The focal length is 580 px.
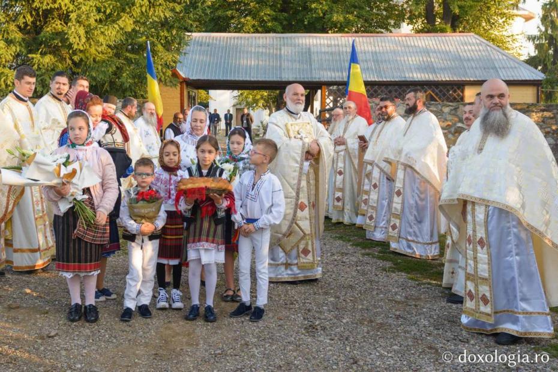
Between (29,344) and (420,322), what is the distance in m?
3.15

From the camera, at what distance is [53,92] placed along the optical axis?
6.91m

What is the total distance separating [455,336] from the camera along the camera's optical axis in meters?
4.63

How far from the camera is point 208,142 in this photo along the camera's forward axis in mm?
5004

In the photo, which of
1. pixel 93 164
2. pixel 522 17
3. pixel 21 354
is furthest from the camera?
pixel 522 17

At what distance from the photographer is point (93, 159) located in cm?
489

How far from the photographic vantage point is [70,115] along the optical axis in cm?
480

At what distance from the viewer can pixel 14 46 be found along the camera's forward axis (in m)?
12.6

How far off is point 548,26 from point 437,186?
30084 millimetres

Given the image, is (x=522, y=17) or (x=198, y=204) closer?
(x=198, y=204)

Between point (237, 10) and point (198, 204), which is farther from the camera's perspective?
point (237, 10)

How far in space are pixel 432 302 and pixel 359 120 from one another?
5.48 metres

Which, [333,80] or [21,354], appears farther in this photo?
[333,80]

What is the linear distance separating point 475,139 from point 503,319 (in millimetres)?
1486

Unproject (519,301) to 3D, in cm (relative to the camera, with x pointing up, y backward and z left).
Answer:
(-90, -447, -187)

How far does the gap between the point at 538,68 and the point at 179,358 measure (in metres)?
34.6

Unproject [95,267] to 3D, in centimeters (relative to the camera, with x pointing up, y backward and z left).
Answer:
(-69, -482, 153)

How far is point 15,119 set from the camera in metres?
6.48

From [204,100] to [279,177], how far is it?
4307cm

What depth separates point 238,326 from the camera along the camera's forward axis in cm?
481

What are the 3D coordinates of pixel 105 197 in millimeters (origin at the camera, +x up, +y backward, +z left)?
(-98, -4844, 1461)

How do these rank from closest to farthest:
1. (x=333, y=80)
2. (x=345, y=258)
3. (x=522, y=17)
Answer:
(x=345, y=258) < (x=333, y=80) < (x=522, y=17)

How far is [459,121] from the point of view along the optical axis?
14.6 m
